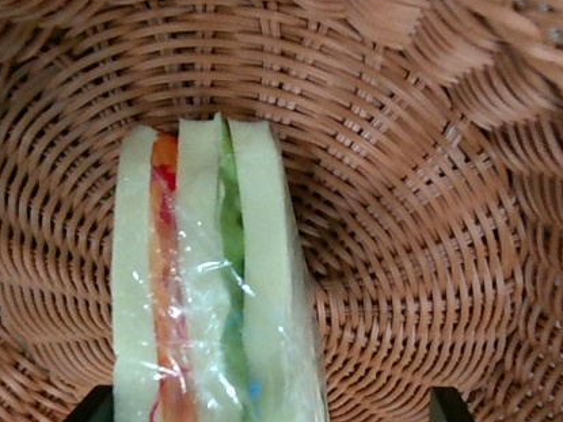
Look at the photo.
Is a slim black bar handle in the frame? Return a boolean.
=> false
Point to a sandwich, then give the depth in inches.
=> (215, 341), 5.5 inches
